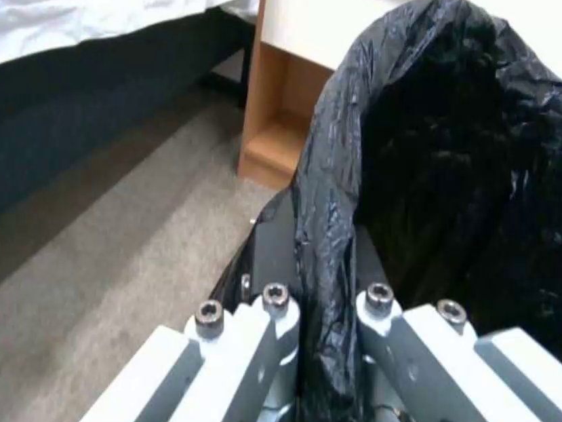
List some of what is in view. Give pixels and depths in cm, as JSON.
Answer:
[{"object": "black bag liner", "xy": [466, 164], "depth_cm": 19.9}]

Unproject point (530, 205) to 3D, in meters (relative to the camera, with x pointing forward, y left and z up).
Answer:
(0.195, -0.147, 0.002)

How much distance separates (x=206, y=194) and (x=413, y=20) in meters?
0.711

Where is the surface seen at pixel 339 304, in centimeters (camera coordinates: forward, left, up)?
(9.3, -1.7, -2.0)

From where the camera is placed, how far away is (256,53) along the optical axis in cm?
76.2

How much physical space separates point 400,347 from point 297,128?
95.5 cm

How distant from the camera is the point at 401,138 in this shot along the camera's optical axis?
0.185 m

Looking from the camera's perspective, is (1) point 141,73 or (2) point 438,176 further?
(1) point 141,73

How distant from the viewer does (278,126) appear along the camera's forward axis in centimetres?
99.1

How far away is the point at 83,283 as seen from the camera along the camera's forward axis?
0.571m

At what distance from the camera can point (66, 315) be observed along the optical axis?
52.5 centimetres

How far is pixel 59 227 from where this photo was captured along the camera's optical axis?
0.639 meters

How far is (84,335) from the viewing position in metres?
0.511

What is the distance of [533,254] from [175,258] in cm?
58.8

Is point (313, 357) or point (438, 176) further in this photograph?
point (438, 176)

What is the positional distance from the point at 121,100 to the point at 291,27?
380 mm

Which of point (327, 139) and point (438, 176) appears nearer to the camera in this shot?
point (327, 139)

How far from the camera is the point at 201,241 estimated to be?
70.6 cm
